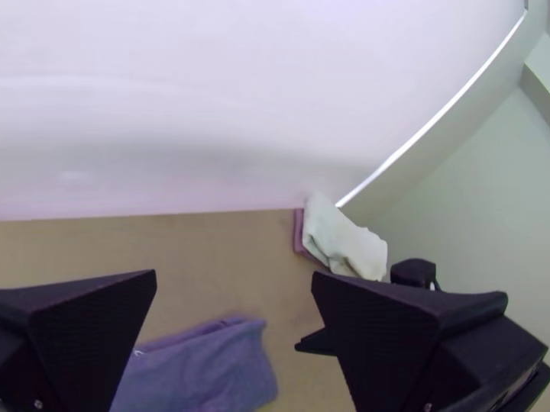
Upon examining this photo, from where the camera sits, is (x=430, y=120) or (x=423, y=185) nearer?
(x=430, y=120)

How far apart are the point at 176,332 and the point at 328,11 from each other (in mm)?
577

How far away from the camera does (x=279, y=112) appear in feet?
1.691

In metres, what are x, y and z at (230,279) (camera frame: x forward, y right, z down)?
(0.485, -0.083, 0.141)

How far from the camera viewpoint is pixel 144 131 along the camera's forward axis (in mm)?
390

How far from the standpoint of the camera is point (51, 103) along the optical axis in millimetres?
245

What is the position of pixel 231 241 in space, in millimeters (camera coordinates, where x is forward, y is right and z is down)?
(541, -91, 74)

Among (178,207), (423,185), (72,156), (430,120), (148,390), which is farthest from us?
(423,185)

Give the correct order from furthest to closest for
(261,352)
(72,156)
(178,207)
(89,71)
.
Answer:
1. (178,207)
2. (261,352)
3. (72,156)
4. (89,71)

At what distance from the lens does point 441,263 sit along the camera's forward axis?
158.7cm

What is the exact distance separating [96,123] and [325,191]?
831 mm

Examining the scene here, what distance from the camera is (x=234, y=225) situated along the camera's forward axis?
57.4 cm

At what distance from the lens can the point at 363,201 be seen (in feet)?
4.331

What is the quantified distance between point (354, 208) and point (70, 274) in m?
1.300

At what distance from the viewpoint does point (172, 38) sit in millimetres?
278

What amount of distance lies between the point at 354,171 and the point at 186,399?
3.004 feet

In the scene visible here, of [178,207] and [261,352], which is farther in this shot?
[178,207]

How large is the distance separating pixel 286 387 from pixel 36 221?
1.772 ft

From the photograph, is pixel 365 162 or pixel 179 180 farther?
pixel 365 162

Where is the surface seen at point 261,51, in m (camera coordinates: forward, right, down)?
(0.367, -0.013, -0.245)

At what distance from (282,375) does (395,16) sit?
2.410ft

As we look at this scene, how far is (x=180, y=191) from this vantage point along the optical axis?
567 mm

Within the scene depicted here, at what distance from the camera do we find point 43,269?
0.277 meters
